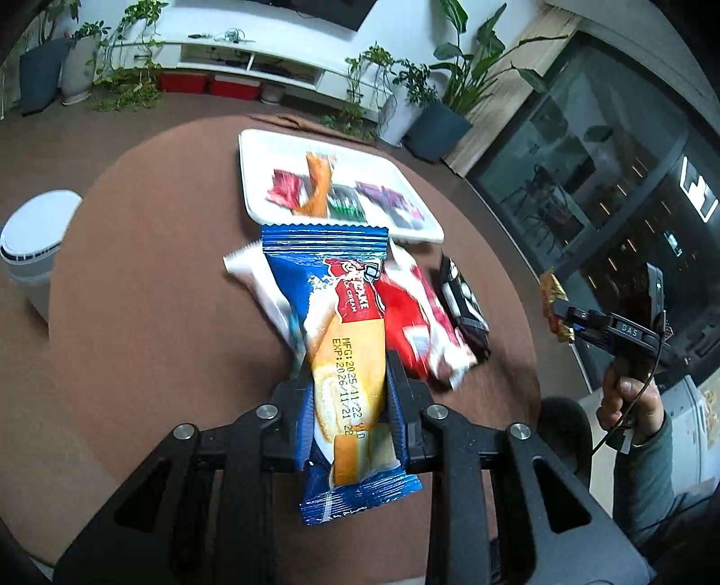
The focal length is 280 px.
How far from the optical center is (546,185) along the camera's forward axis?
2.47 meters

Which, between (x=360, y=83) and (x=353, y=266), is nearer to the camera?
(x=353, y=266)

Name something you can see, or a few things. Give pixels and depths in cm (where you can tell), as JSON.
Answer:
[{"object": "white-ended packet", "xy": [252, 269], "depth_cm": 24.8}, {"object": "red bag", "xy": [405, 324], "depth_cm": 23.8}, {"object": "white bin", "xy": [33, 238]}, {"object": "black packet", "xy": [463, 301], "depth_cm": 33.7}, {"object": "white tray", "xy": [247, 179], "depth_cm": 29.9}, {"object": "blue cake-roll packet", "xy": [346, 355], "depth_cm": 10.4}]

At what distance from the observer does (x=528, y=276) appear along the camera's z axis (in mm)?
2179

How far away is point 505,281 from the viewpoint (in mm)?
550

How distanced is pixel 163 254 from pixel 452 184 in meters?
2.82

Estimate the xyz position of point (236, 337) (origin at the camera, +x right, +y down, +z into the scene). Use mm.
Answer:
(-104, 42, 233)

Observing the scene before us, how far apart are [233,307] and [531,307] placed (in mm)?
2207

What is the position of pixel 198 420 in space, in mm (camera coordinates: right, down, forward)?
(-119, 100, 174)

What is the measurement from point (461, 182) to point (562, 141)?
141.8cm

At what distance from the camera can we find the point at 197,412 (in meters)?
0.18

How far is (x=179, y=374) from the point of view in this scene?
0.19m

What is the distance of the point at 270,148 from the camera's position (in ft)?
1.35

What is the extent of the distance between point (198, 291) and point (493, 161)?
345.7 cm

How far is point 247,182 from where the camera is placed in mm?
296

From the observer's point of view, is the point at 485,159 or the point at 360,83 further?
the point at 485,159

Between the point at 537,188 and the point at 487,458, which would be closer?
the point at 487,458

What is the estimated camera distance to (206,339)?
0.714 ft
